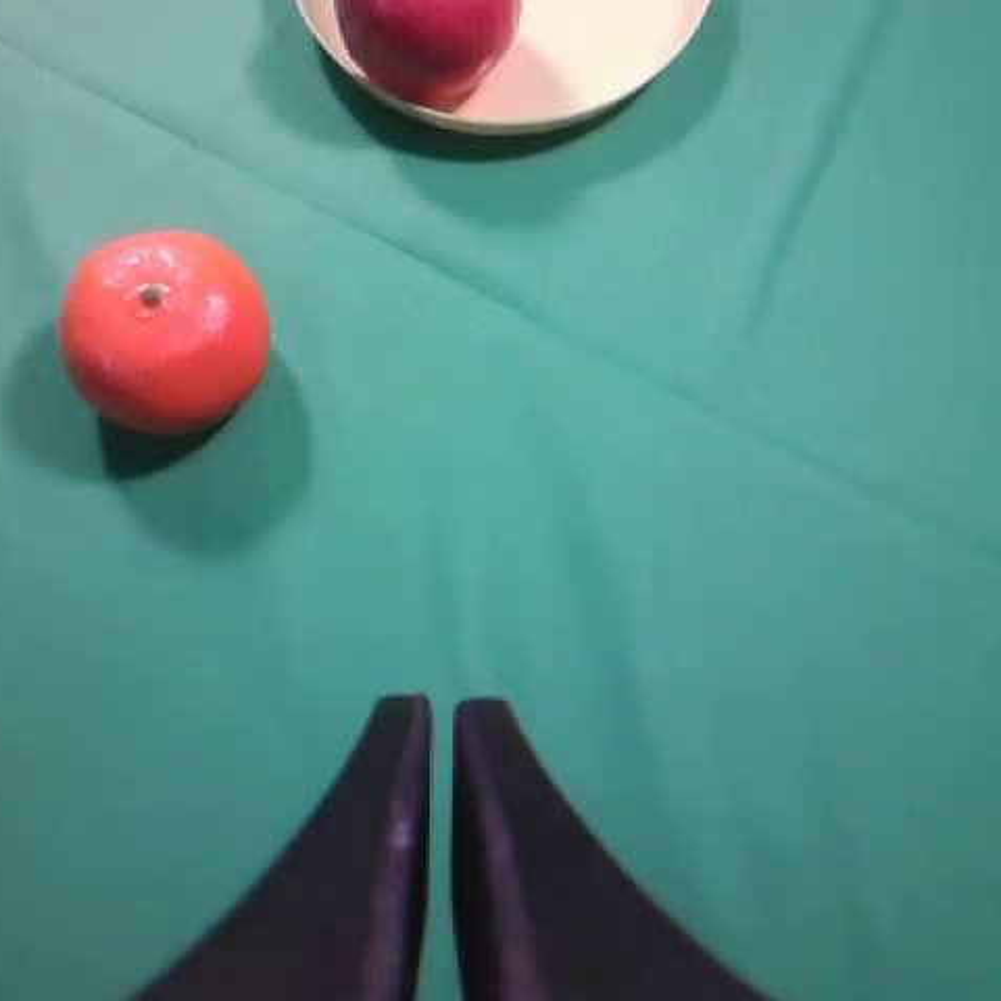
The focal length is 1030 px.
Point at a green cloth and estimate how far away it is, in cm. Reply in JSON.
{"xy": [674, 428], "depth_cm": 39.8}
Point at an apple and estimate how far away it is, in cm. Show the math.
Pixel: (424, 51)
Opposite edges: (351, 55), (503, 55)
Apparent span = 503 - 351 = 152 px
Actual span: about 6.0 cm
Depth = focal length * actual span / apparent span = 1030 * 6.0 / 152 = 40.7 cm
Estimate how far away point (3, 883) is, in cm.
35.0
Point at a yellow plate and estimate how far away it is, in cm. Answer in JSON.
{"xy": [582, 53], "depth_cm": 44.6}
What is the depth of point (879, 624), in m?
0.375
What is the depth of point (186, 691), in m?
0.369
